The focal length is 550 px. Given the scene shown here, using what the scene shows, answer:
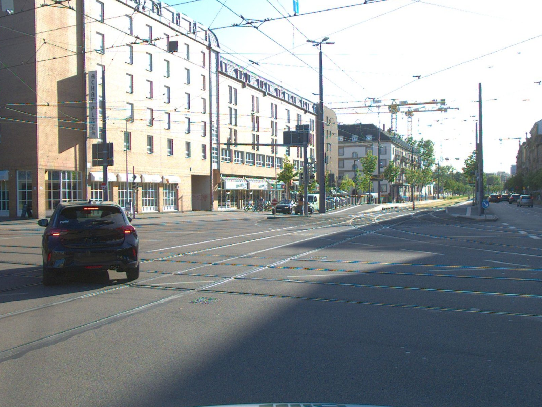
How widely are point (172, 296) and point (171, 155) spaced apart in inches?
2160

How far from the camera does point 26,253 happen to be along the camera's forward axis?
44.0ft

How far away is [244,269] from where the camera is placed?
35.3ft

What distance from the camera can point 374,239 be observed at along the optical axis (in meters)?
17.4

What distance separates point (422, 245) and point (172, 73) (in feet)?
168

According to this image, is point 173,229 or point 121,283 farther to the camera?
point 173,229

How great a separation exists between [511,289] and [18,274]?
8.59 m

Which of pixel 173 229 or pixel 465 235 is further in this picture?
pixel 173 229

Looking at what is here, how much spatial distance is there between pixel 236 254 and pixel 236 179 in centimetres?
6318

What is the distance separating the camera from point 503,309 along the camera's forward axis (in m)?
7.07

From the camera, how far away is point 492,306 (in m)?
7.24

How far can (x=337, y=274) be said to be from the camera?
33.0 ft

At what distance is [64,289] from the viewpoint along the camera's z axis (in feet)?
28.1

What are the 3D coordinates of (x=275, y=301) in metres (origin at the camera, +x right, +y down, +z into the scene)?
(0.06, 1.28, 7.54)

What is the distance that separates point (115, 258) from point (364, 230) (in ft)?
44.7

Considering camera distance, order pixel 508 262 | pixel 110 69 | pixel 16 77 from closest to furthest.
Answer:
pixel 508 262
pixel 16 77
pixel 110 69

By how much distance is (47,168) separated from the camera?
4591cm

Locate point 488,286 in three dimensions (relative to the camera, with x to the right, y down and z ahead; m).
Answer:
(3.47, 1.25, 8.73)

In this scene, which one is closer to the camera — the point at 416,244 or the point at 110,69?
the point at 416,244

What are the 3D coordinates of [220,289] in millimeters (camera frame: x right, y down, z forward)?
(-793, 1267, 8502)

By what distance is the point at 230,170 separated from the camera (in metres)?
77.3

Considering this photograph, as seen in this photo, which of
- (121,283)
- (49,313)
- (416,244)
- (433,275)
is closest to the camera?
(49,313)

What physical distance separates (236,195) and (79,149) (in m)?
33.9
